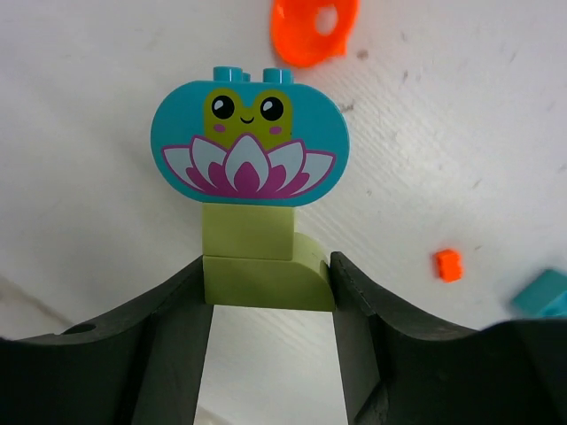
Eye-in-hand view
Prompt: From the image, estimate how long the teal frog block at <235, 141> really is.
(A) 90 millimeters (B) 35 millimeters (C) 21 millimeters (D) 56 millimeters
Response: D

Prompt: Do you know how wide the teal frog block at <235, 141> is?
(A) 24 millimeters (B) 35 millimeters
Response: B

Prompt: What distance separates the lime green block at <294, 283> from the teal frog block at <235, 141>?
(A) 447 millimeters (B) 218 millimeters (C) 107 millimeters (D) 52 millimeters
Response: D

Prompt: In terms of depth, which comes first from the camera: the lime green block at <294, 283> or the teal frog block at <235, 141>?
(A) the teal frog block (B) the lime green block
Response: A

